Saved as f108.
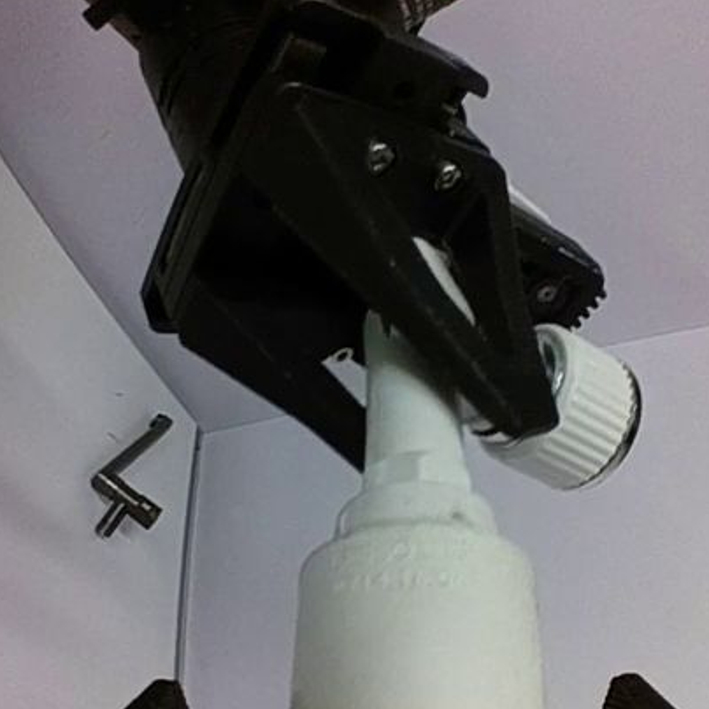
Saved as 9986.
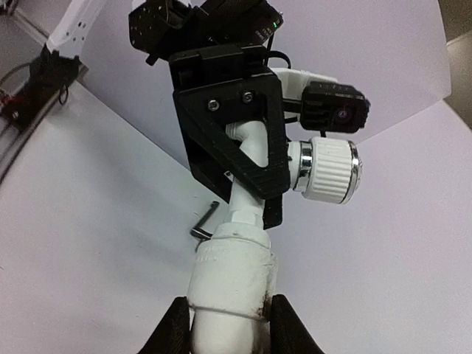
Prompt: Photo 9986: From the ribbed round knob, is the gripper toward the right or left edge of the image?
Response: left

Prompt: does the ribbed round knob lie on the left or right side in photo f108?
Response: right

